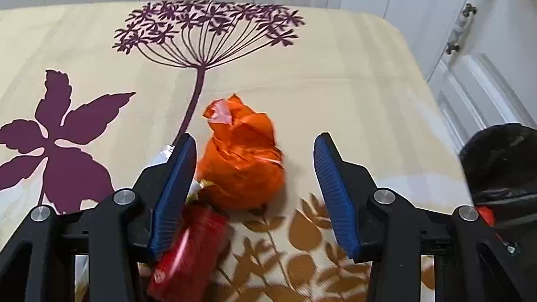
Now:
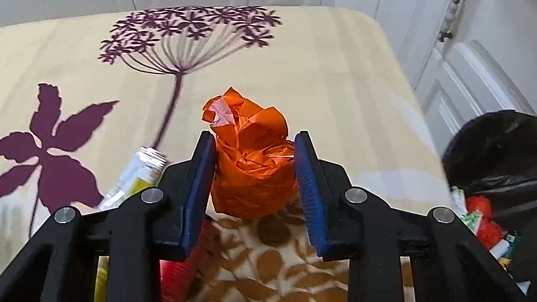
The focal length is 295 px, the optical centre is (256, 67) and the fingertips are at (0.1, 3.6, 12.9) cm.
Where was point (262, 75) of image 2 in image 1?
[285, 74]
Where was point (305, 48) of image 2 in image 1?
[329, 49]
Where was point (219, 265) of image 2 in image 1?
[249, 270]
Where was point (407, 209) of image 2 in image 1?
[432, 209]
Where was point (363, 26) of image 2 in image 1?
[384, 31]
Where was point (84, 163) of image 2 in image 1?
[96, 158]
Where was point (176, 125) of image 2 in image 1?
[196, 121]
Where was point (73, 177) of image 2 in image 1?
[83, 173]
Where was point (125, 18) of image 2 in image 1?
[141, 8]
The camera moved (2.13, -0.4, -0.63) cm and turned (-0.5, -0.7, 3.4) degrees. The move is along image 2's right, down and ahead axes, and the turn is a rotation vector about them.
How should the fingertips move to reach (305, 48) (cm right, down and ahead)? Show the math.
In image 1: (329, 49)
Lens distortion: small
With the camera's turn undone = (329, 49) rotated by (0.5, 0.7, -3.4) degrees = (332, 42)
Shift in x = 332 - 305 = 27 px
Pixels from centre = 332 - 256 = 76 px
Depth = (focal length * move right - pixels from centre * move ahead) / shift = (295 * 2.13 - 76 * (-0.63)) / 27 = (628.35 - (-47.88)) / 27 = 676.23 / 27 = 25.0 cm
Right of the camera = (x - centre x) * depth / focal length = (305 - 256) * 25.0 / 295 = 4.2 cm
Down from the camera = (y - centre y) * depth / focal length = (48 - 67) * 25.0 / 295 = -1.6 cm
From the fingertips = (right, down, depth) - fingertips = (4.2, -1.6, 25.0) - (0.1, 3.6, 12.9) = (4.1, -5.2, 12.1) cm
Between the fingers? no
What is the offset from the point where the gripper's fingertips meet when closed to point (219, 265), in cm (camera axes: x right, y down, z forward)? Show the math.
In image 1: (249, 270)
Lens distortion: too large to triangulate
Depth ≈ 12.2 cm
Right of the camera ≈ -1.8 cm
Down from the camera ≈ 9.9 cm
From the fingertips = (right, down, depth) - fingertips = (-1.8, 9.9, 12.2) - (0.1, 3.6, 12.9) = (-1.9, 6.3, -0.7) cm
Between the fingers? no
